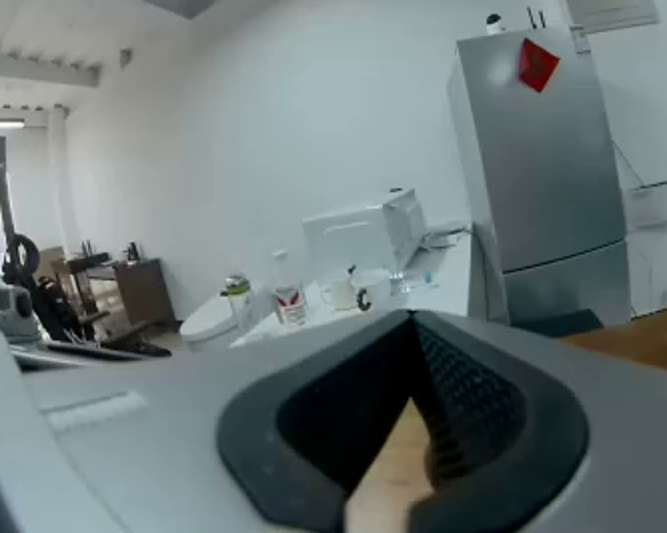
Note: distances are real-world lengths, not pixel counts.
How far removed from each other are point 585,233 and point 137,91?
3.637 metres

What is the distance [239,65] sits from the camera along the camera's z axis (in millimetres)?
1859

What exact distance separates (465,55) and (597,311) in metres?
1.097

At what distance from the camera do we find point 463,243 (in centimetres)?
117.3

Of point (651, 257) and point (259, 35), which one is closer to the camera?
point (651, 257)

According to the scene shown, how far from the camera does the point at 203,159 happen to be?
224.9cm

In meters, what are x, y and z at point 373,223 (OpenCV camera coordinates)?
(0.119, -0.128, 0.916)

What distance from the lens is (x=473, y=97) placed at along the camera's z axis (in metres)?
0.807

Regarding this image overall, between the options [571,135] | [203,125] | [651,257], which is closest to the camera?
[571,135]

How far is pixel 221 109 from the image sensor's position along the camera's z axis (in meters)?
2.037

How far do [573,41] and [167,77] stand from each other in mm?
2982

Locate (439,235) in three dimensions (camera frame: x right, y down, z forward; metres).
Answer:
(0.483, -0.128, 1.340)

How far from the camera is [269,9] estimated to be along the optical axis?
1.627m

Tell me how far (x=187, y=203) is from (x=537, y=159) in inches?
99.38

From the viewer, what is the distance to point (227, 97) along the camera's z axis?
6.500ft

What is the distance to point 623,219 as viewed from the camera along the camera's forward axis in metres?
0.782

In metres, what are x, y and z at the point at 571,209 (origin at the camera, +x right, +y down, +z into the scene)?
(0.812, -0.148, 0.829)

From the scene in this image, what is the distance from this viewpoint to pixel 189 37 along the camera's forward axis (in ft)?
6.650

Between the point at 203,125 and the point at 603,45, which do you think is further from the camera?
the point at 203,125

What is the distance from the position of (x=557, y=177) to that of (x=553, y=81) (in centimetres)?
34.6

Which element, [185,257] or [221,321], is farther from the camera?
[185,257]

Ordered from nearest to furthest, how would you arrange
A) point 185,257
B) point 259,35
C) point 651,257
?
1. point 651,257
2. point 259,35
3. point 185,257

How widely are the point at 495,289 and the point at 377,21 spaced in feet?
5.157
